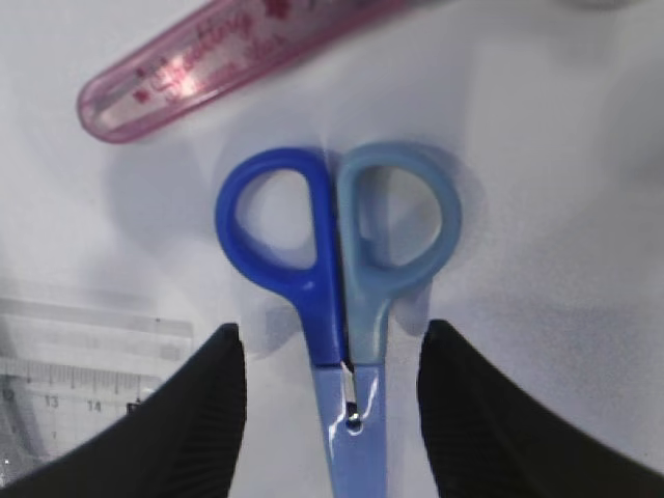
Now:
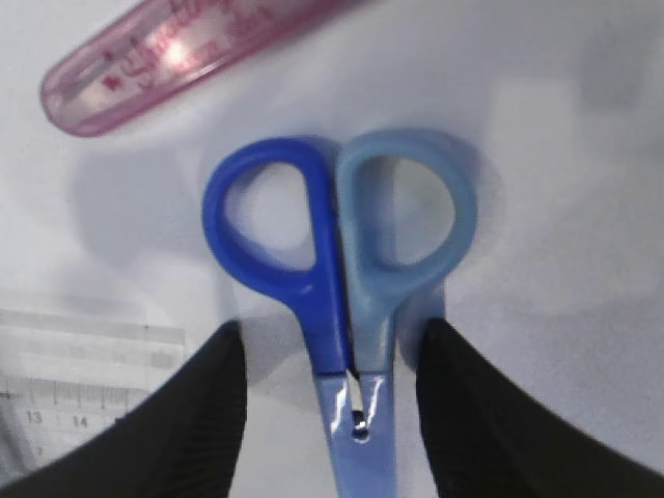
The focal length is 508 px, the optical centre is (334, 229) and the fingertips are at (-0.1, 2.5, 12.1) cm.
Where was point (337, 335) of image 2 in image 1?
[334, 329]
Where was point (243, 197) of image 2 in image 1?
[252, 201]
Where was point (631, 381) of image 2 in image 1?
[604, 379]
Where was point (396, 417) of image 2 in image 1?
[388, 409]
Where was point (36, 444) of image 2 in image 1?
[52, 428]
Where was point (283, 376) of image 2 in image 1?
[284, 367]
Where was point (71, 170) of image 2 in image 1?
[99, 172]
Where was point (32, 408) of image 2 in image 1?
[50, 392]
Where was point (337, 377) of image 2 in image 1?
[333, 369]
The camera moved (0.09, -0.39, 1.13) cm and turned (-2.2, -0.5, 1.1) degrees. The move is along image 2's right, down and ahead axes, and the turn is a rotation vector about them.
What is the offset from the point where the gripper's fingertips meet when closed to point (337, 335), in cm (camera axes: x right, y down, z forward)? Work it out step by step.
Match in image 1: (334, 329)
Lens distortion: small
With the camera's turn undone = (334, 329) rotated by (2.2, 0.5, -1.1) degrees = (340, 309)
Disparity in y = 309 - 335 = -26 px
Pixels from centre = 309 - 229 = 80 px
Depth = (focal length · move down - pixels from centre · move ahead) / disparity = (508 · (-0.39) - 80 · 1.13) / (-26) = (-198.12 - 90.4) / (-26) = -288.52 / (-26) = 11.1 cm
Right of the camera = (x - centre x) · depth / focal length = (337 - 334) · 11.1 / 508 = 0.1 cm
Down from the camera = (y - centre y) · depth / focal length = (335 - 229) · 11.1 / 508 = 2.3 cm
Offset = (right, down, depth) - fingertips = (0.1, 2.3, 11.1) - (-0.1, 2.5, 12.1) = (0.2, -0.2, -1.0) cm
Would closing now pinch that exact spot? yes
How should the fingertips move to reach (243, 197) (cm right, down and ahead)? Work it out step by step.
Match in image 1: (252, 201)
Lens distortion: small
With the camera's turn undone = (252, 201) rotated by (2.2, 0.5, -1.1) degrees = (256, 183)
Disparity in y = 183 - 197 = -14 px
Pixels from centre = 183 - 229 = -46 px
Depth = (focal length · move down - pixels from centre · move ahead) / disparity = (508 · (-0.39) - (-46) · 1.13) / (-14) = (-198.12 - (-51.98)) / (-14) = -146.14 / (-14) = 10.4 cm
Right of the camera = (x - centre x) · depth / focal length = (243 - 334) · 10.4 / 508 = -1.9 cm
Down from the camera = (y - centre y) · depth / focal length = (197 - 229) · 10.4 / 508 = -0.7 cm
Offset = (right, down, depth) - fingertips = (-1.9, -0.7, 10.4) - (-0.1, 2.5, 12.1) = (-1.8, -3.2, -1.7) cm
Would closing now pinch that exact spot? no
